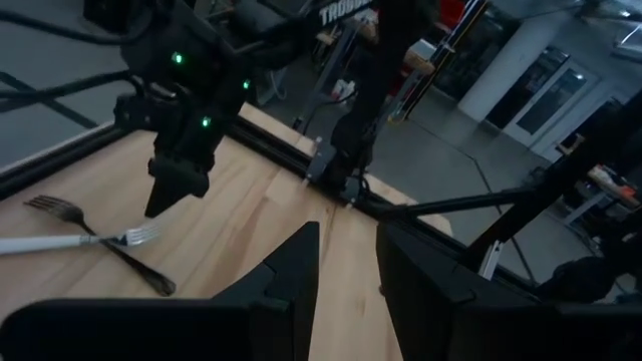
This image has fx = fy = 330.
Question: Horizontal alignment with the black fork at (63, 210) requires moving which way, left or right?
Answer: left

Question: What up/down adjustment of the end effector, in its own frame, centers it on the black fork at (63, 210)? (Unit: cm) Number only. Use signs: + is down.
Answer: 10.6

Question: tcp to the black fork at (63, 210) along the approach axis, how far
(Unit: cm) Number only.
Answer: 25.3

